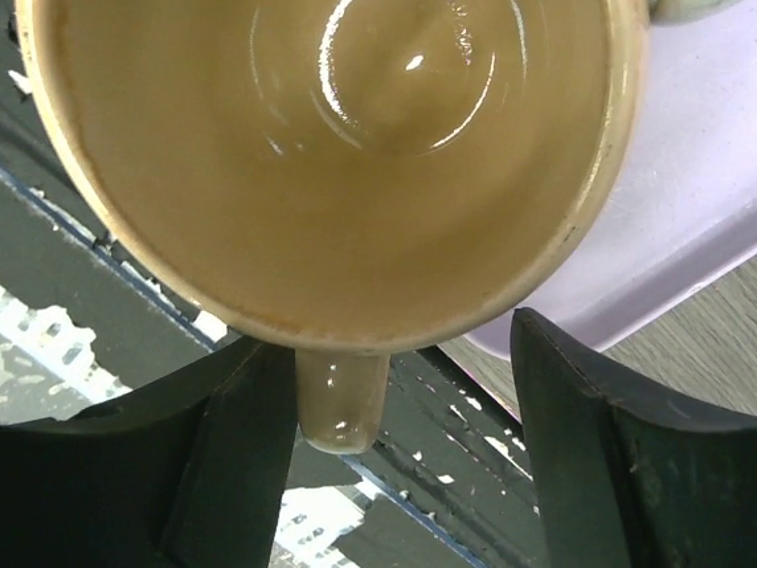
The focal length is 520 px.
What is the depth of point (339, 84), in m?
0.146
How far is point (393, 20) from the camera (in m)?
0.139
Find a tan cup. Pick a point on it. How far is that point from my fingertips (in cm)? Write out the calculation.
Where the fingertips would meet: pixel (408, 318), depth ≈ 14.9 cm
Tan cup: pixel (351, 143), depth ≈ 14.7 cm
Ahead = object depth − fingertip depth = 14.7 − 14.9 = -0.2 cm
Right of the fingertips ≈ -1.6 cm
Down from the fingertips ≈ -5.0 cm
Straight-line distance = √(ahead² + right² + down²) = √((-0.2)² + (-1.6)² + (-5.0)²) = 5.3 cm
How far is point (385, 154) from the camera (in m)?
0.149
